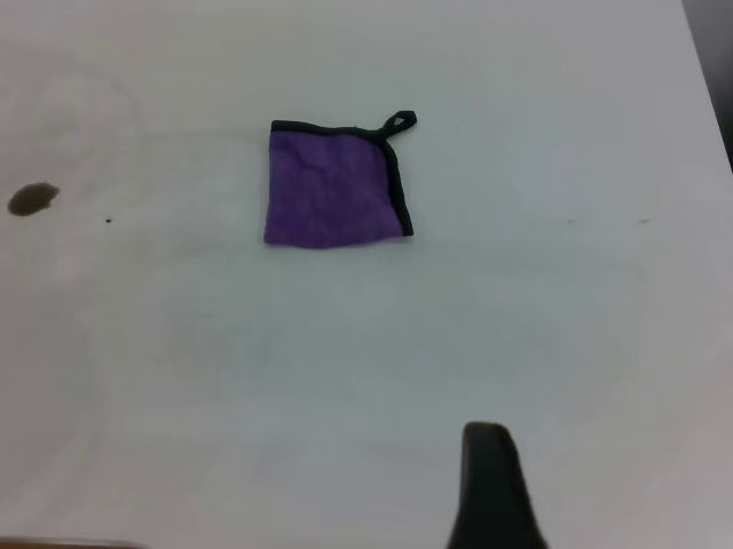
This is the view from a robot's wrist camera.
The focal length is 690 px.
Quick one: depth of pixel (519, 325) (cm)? About 52.1 centimeters.
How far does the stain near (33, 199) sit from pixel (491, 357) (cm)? About 38.4 centimeters.
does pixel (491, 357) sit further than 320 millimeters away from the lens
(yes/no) Yes.
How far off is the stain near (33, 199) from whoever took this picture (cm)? About 56.8 centimeters.
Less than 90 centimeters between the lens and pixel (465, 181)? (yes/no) Yes.
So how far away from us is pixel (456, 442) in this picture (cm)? About 47.8 centimeters.
